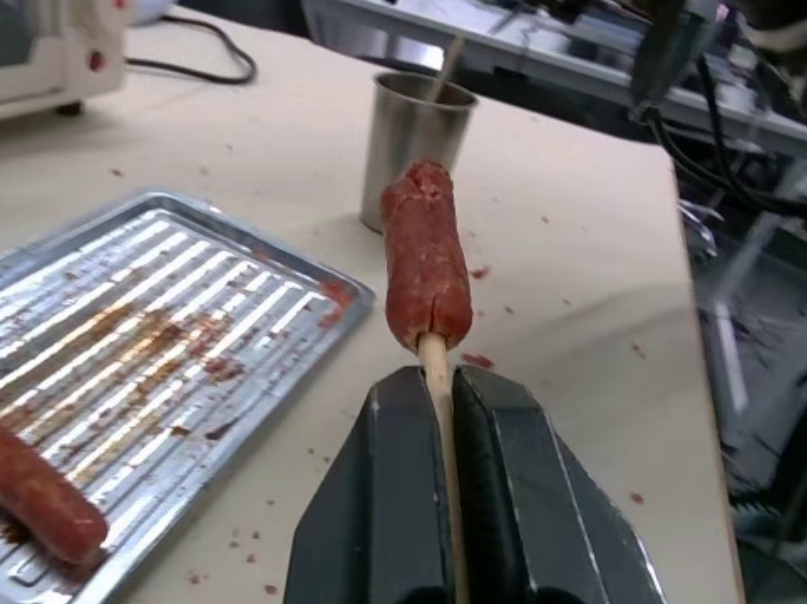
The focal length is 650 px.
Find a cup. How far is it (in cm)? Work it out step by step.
Location: (414, 146)
Opposite edges: (367, 149), (455, 160)
Span in pixels = √((455 − 367)² + (160 − 149)²) = 89 px
Actual span ≈ 5.3 cm
Distance = focal length × actual span ÷ span in pixels = 650 × 5.3 ÷ 89 = 38.7 cm
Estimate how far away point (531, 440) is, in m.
0.074
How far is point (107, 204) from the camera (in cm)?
34.4
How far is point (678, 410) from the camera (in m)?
0.319
